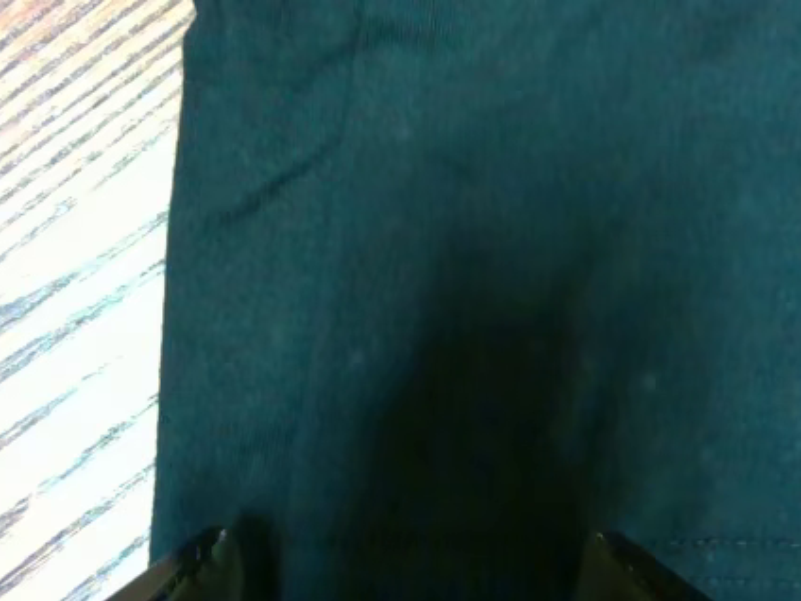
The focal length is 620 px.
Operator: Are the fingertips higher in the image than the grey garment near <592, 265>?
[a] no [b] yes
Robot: a
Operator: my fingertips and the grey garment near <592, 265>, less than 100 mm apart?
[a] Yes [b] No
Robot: a
